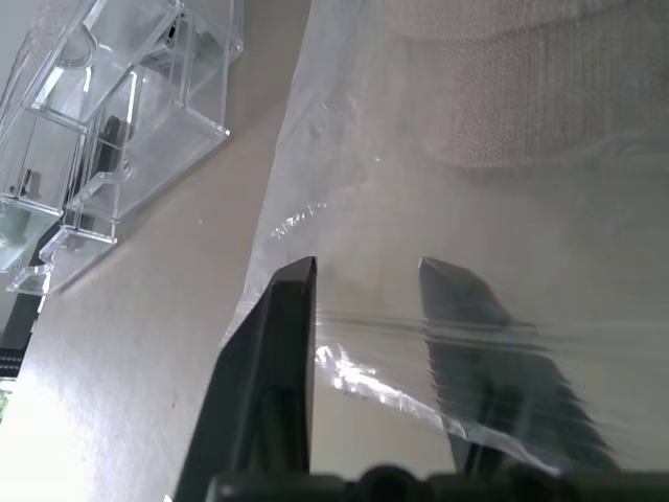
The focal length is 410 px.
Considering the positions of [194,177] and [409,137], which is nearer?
[409,137]

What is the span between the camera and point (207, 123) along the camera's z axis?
220mm

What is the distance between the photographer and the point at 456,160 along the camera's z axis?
0.403 ft

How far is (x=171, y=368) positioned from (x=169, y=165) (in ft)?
0.406

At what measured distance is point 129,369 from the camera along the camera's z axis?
245 millimetres

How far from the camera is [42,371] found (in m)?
0.361

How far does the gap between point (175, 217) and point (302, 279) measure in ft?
0.657

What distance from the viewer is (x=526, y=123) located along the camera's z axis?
4.22 inches

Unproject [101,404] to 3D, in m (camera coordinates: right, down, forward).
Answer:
(-0.146, 0.096, 0.258)

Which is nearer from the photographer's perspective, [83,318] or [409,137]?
[409,137]

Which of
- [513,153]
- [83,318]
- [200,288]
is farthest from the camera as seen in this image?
[83,318]

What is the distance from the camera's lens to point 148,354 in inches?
9.23

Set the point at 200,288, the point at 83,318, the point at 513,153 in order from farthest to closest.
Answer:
1. the point at 83,318
2. the point at 200,288
3. the point at 513,153

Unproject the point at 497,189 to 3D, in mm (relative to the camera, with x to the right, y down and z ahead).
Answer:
(44, -17, 112)

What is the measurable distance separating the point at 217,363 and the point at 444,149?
0.092m

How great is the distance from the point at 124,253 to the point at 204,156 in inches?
4.30

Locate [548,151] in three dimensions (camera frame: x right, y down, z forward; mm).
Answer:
(54, -25, 104)

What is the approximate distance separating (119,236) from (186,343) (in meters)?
0.149

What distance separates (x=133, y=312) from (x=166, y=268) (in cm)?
4.2

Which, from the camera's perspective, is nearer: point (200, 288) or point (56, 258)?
point (200, 288)

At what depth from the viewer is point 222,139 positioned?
230mm

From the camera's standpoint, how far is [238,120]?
0.749ft

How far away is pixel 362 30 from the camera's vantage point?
0.166 metres
